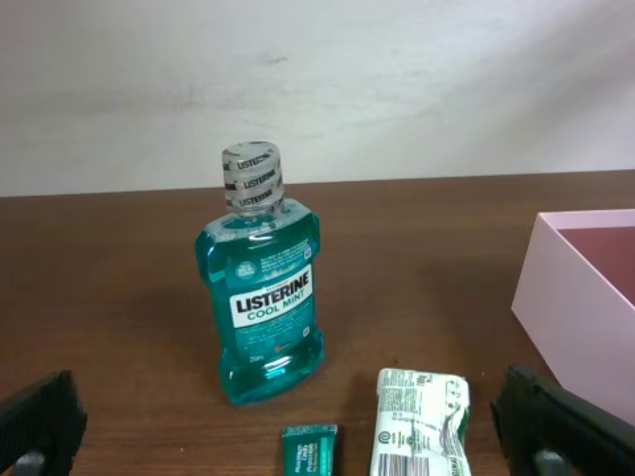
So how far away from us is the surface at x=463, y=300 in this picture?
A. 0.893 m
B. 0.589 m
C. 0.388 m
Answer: C.
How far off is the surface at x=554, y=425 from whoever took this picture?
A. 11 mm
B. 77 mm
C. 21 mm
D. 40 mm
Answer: B.
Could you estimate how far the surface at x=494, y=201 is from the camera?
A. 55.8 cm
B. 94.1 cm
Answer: A.
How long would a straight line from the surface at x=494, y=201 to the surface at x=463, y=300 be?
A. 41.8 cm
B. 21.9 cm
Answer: B.
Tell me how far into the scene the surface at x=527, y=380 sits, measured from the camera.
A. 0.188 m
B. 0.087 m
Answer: B.
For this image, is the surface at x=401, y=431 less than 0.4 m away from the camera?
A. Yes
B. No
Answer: A.
